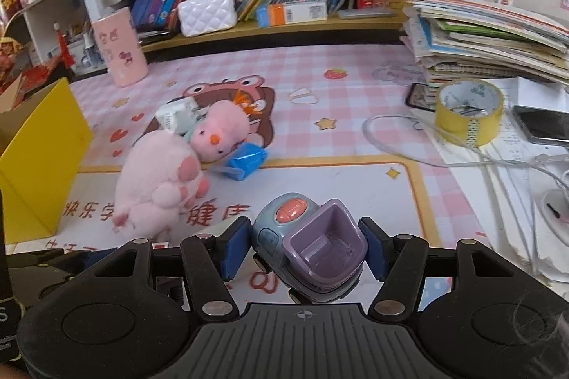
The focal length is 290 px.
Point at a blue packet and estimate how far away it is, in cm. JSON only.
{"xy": [245, 162], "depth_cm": 29.0}
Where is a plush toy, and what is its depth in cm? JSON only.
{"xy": [157, 175], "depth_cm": 21.5}
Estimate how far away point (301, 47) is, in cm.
56.3
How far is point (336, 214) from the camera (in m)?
0.123
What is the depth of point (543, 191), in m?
0.223
